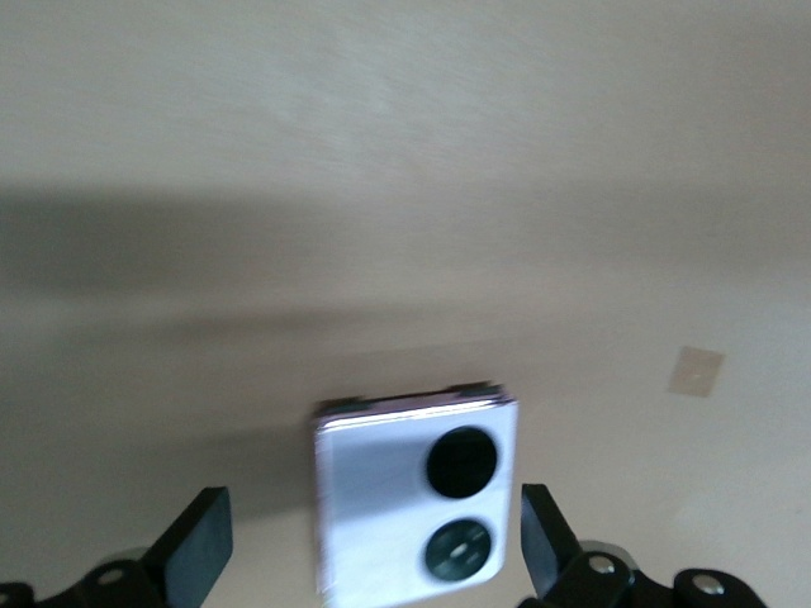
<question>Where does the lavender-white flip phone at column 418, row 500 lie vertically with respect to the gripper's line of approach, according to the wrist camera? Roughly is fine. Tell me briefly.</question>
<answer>Estimate: 14 millimeters down.</answer>
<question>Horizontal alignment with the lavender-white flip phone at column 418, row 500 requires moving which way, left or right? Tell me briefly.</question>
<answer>Right!</answer>
